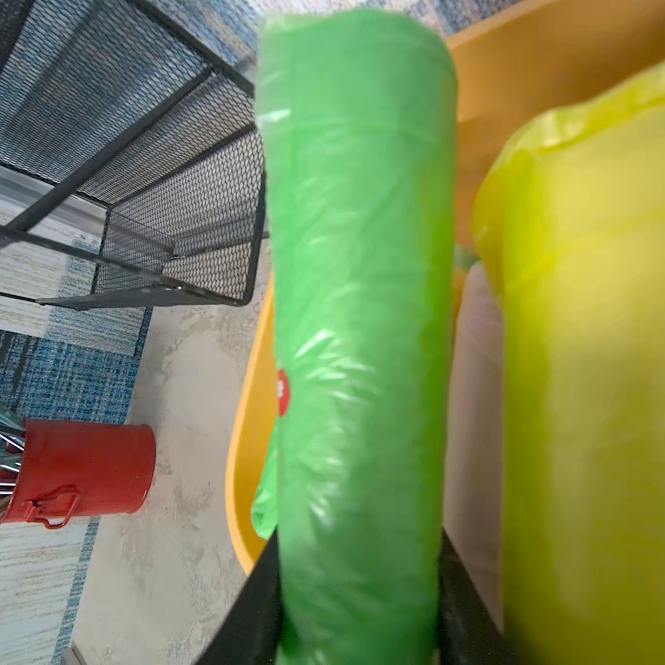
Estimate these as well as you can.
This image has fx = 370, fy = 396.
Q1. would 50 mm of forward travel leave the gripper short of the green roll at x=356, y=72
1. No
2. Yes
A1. 1. No

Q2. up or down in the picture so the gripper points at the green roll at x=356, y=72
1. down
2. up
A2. 2. up

